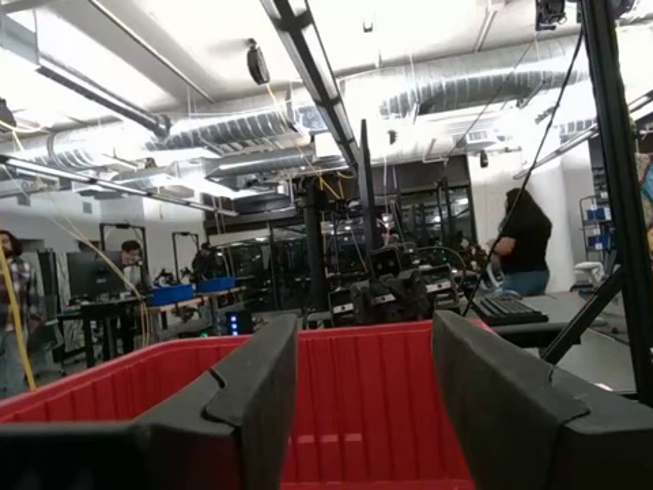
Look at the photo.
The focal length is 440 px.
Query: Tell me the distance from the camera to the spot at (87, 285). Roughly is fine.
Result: 14ft
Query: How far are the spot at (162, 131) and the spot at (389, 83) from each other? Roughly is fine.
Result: 8ft
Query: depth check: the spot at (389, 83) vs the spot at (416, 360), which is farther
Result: The spot at (389, 83)
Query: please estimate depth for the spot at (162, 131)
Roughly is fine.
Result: 15ft
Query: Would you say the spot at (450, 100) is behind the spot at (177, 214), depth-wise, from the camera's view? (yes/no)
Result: No
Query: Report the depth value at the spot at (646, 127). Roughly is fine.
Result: 16ft
